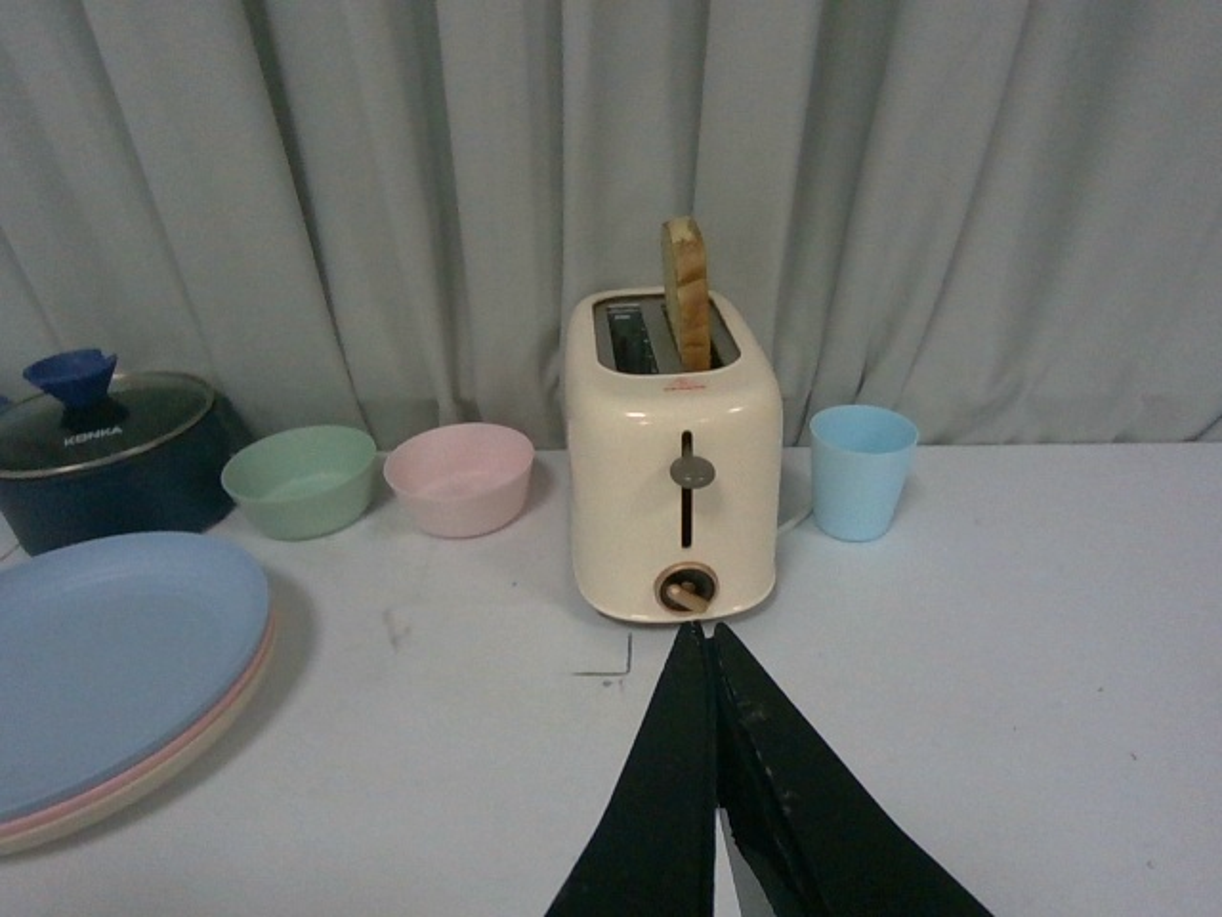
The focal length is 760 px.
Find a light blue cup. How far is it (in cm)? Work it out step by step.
Position in the image: (860, 486)
Opposite edges: (863, 405), (863, 541)
Apparent size = 541 − 405 = 136 px
Actual size ≈ 10.3 cm
Distance = focal length × actual size ÷ apparent size = 760 × 10.3 ÷ 136 = 57.6 cm
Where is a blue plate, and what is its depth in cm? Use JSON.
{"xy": [128, 631], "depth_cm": 49.7}
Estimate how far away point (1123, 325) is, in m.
0.60
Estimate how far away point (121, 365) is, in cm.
65.1
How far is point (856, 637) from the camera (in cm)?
48.4
